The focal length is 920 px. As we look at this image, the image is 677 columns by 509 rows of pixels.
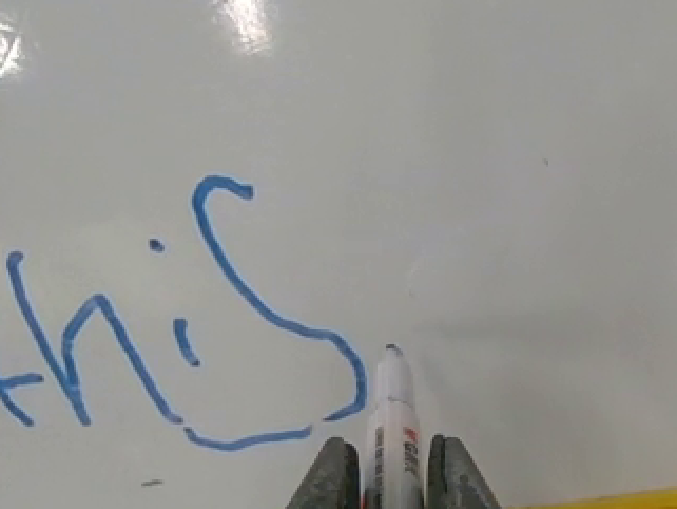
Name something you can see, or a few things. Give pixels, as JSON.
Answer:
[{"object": "marker", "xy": [391, 389]}]

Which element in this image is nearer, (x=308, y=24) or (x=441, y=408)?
(x=308, y=24)

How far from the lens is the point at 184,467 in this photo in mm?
234

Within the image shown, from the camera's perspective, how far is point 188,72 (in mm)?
201

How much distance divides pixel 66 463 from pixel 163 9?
0.12 m

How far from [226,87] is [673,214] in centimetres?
9.9

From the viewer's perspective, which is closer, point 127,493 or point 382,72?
point 382,72

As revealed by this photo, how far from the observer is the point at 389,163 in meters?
0.20

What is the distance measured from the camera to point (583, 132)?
0.19 metres

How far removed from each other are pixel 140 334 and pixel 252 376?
0.03m

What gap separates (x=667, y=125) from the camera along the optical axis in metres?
0.18

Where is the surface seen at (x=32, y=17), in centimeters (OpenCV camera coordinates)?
(-6.4, -4.9, 20.3)

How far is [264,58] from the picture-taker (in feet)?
0.65

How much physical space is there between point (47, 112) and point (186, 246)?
41 mm

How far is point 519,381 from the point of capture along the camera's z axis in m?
0.21

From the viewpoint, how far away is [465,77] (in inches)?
7.47

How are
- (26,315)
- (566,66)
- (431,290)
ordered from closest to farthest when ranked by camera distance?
1. (566,66)
2. (431,290)
3. (26,315)

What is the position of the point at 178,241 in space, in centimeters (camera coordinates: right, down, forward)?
(-3.6, -0.2, 21.4)
